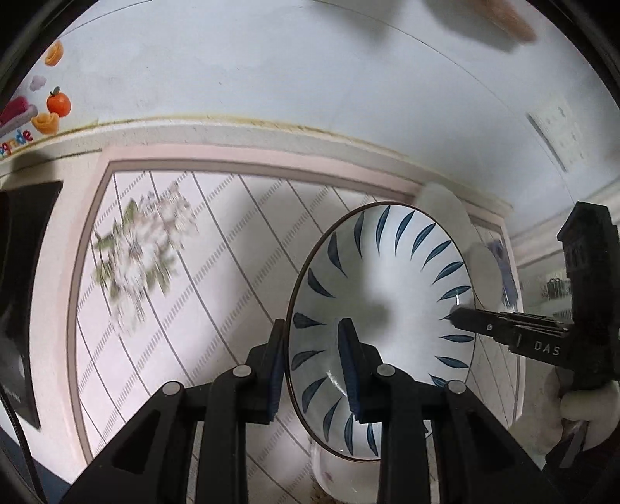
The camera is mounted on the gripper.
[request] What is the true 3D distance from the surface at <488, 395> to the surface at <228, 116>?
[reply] 0.650 meters
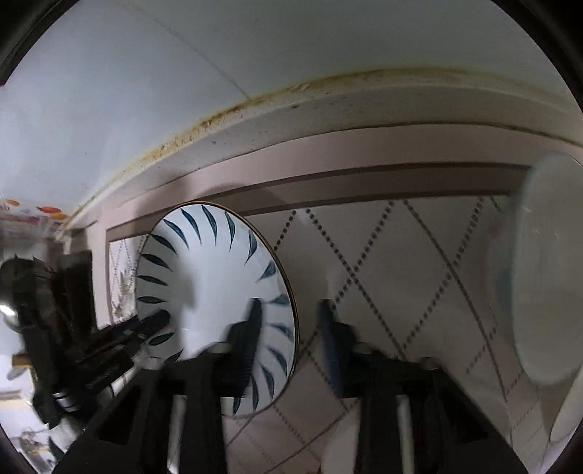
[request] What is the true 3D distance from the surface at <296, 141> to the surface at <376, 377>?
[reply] 0.150 meters
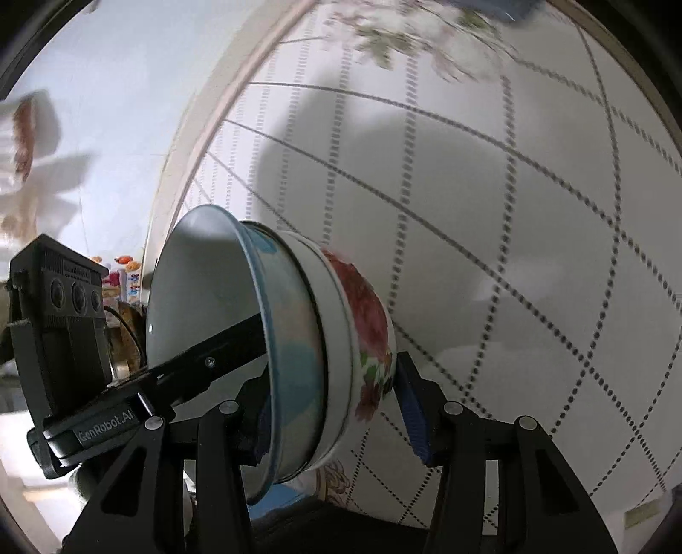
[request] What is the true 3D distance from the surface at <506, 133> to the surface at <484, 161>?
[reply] 0.018 meters
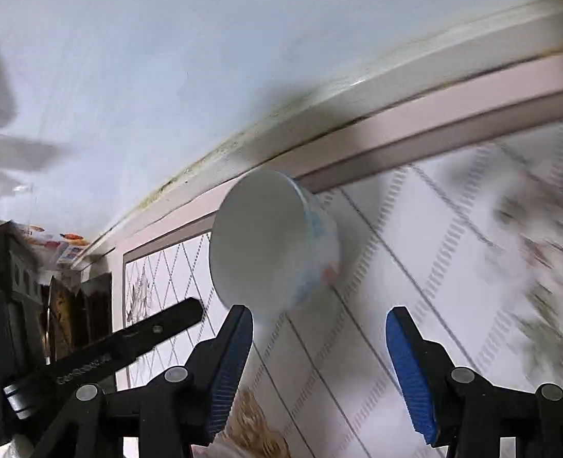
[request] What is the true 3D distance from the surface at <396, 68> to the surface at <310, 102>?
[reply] 0.078 meters
